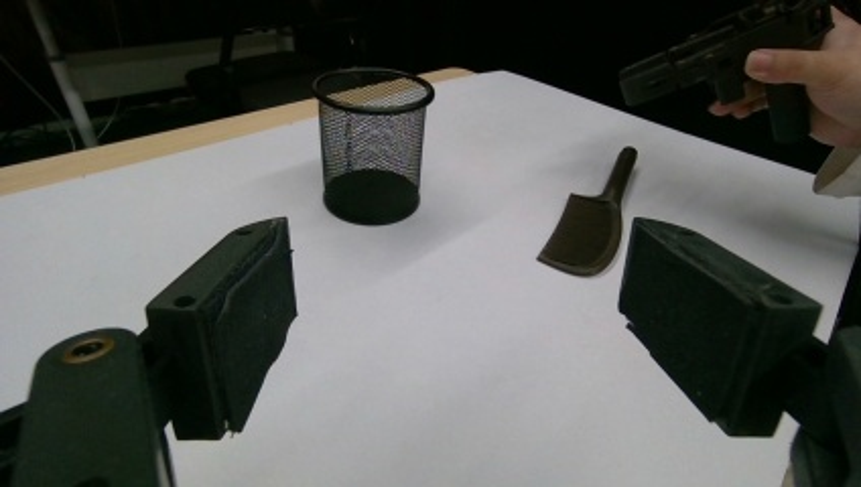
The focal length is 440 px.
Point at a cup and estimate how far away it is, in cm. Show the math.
Pixel: (362, 181)
Endpoints: (373, 67), (373, 224)
Apparent span = 224 - 67 = 157 px
Physical span ≈ 12.8 cm
Distance = focal length * physical span / apparent span = 440 * 12.8 / 157 = 35.9 cm
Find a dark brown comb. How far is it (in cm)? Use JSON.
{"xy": [581, 248], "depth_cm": 34.6}
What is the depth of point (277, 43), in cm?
153.6
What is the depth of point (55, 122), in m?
1.547
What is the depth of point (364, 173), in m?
0.329
